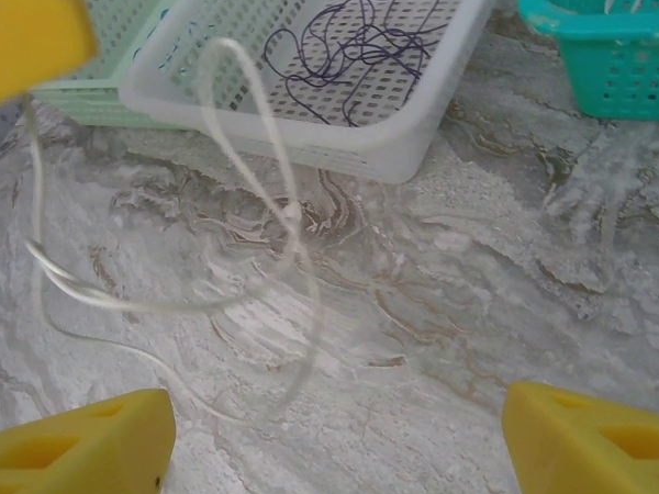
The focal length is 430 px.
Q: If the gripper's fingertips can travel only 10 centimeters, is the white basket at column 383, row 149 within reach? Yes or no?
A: no
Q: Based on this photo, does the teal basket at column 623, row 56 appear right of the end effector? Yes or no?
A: yes
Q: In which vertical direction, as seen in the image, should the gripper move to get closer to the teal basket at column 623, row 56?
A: up
